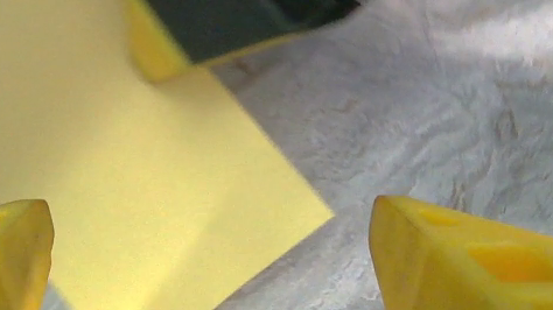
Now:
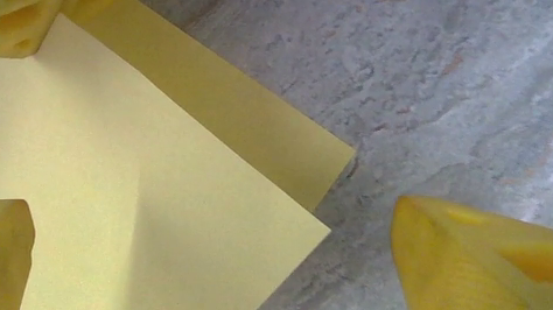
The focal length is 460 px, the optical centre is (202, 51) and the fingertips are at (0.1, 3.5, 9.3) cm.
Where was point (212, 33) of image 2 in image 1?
[245, 100]
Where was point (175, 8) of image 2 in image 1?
[224, 78]
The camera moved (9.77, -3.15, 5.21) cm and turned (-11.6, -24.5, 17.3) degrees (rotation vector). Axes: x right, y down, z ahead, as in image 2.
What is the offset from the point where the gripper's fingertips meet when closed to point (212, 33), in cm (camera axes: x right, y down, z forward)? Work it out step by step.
Same point in image 1: (245, 100)
Lens distortion: small
With the camera's turn undone = (245, 100) rotated by (11.6, 24.5, -17.3) degrees = (464, -44)
Disparity in x = 464 - 212 = 252 px
Pixels from centre = 464 - 202 = 262 px
Depth = (focal length * move right - pixels from centre * move ahead) / disparity = (460 * 9.77 - 262 * 5.21) / 252 = (4494.2 - 1365.02) / 252 = 3129.18 / 252 = 12.4 cm
Right of the camera = (x - centre x) * depth / focal length = (212 - 202) * 12.4 / 460 = 0.3 cm
Down from the camera = (y - centre y) * depth / focal length = (33 - 51) * 12.4 / 460 = -0.5 cm
From the fingertips = (right, down, depth) - fingertips = (0.3, -0.5, 12.4) - (0.1, 3.5, 9.3) = (0.2, -4.0, 3.1) cm
Between the fingers? no
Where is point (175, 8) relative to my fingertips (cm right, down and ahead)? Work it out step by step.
Same point in image 1: (224, 78)
Lens distortion: small
With the camera's turn undone = (224, 78) rotated by (11.6, 24.5, -17.3) degrees = (431, -60)
Disparity in x = 431 - 175 = 256 px
Pixels from centre = 431 - 202 = 229 px
Depth = (focal length * move right - pixels from centre * move ahead) / disparity = (460 * 9.77 - 229 * 5.21) / 256 = (4494.2 - 1193.09) / 256 = 3301.11 / 256 = 12.9 cm
Right of the camera = (x - centre x) * depth / focal length = (175 - 202) * 12.9 / 460 = -0.8 cm
Down from the camera = (y - centre y) * depth / focal length = (8 - 51) * 12.9 / 460 = -1.2 cm
From the fingertips = (right, down, depth) - fingertips = (-0.8, -1.2, 12.9) - (0.1, 3.5, 9.3) = (-0.9, -4.7, 3.6) cm
Between the fingers? no
